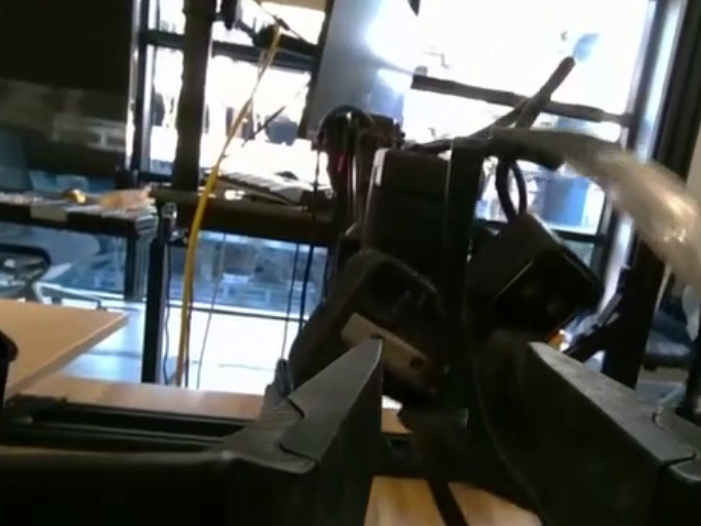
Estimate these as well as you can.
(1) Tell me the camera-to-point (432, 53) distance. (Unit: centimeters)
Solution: The camera is 308.7 centimeters from point (432, 53).
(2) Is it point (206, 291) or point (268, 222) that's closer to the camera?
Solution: point (268, 222)
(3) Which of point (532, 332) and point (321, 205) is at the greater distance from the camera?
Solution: Point (321, 205) is farther.
